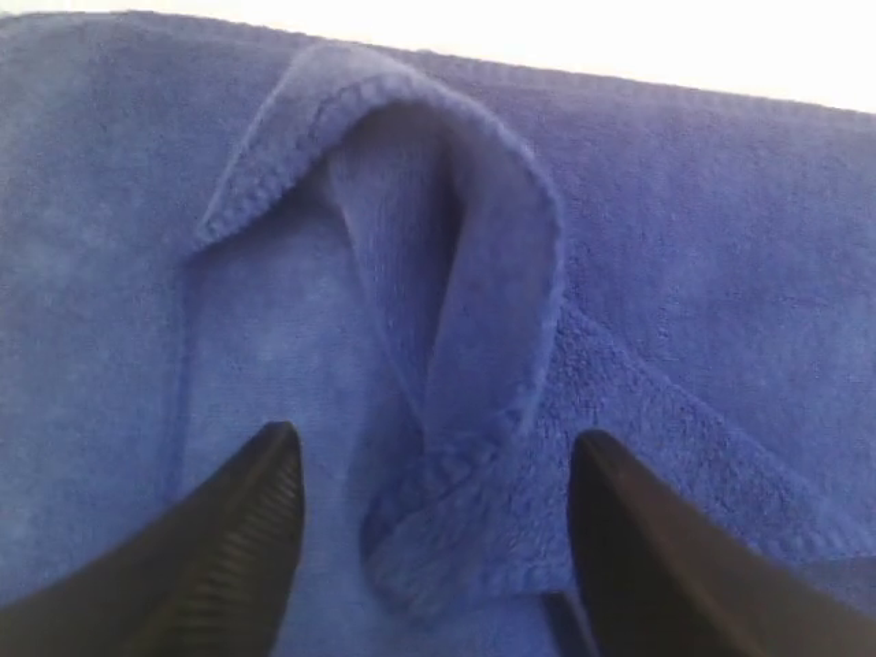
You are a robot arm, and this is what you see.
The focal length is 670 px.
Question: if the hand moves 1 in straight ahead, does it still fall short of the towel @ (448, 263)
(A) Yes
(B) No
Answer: (A) Yes

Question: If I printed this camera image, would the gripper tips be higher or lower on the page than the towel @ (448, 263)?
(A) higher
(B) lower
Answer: (B) lower

